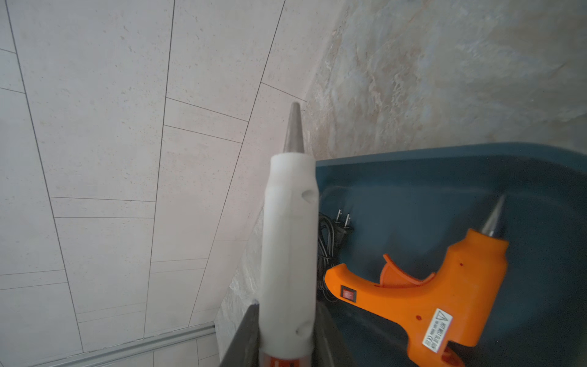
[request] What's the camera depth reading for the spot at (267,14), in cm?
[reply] 25.9 centimetres
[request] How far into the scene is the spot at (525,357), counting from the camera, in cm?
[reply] 12.7 centimetres
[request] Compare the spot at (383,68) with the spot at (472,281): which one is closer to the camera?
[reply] the spot at (472,281)
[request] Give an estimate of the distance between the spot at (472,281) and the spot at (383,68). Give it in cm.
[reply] 20.0 centimetres
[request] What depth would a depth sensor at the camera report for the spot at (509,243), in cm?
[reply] 13.5 centimetres
